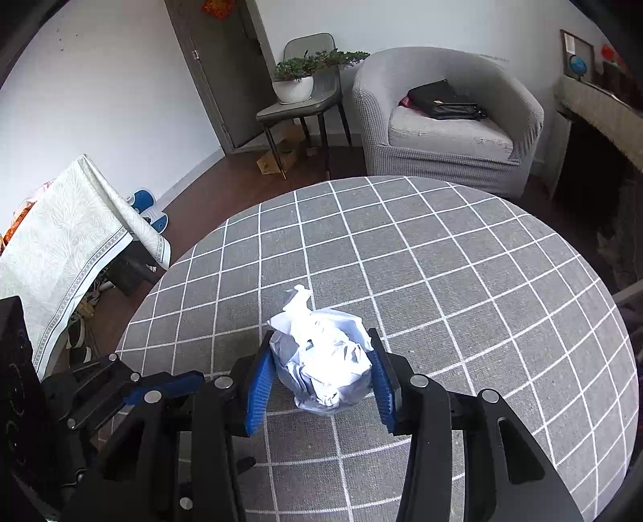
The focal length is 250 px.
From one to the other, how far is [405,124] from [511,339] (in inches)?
33.76

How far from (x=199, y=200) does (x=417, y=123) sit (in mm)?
1462

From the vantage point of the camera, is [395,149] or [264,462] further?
[395,149]

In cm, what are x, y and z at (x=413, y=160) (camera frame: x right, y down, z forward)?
(33.9, -40.5, 79.4)

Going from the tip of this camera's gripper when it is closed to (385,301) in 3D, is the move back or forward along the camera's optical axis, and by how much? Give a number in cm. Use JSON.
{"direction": "forward", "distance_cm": 3.2}

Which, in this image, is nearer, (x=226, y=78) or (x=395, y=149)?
(x=395, y=149)

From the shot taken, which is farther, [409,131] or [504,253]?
[409,131]

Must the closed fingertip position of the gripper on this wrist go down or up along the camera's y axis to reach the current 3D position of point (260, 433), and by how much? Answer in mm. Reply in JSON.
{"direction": "down", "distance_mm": 60}

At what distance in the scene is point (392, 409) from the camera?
69 mm

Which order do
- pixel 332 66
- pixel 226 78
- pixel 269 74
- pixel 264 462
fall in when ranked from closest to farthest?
pixel 264 462, pixel 332 66, pixel 226 78, pixel 269 74

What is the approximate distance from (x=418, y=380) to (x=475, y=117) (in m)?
1.094

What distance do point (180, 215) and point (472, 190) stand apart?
1.737m

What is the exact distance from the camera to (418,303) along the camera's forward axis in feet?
0.506

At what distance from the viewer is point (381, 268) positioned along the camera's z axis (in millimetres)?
179

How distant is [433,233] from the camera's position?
18.9cm

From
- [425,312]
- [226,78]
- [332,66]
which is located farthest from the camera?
[226,78]

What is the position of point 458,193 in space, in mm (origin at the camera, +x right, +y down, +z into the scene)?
(140, -79, 214)

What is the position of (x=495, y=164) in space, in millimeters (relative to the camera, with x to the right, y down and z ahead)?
(628, -385, 662)

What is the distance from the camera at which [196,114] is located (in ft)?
5.409

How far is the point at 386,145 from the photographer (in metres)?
0.788

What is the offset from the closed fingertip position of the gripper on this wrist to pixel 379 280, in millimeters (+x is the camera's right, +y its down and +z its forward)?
(41, -30, 44)

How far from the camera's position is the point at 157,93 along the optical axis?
1.244m

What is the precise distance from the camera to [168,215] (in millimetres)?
1564

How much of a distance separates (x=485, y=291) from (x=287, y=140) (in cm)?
168.9

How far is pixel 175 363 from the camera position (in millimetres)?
162

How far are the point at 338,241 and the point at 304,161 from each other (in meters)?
1.469

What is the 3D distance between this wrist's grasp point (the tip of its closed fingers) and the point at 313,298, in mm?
49
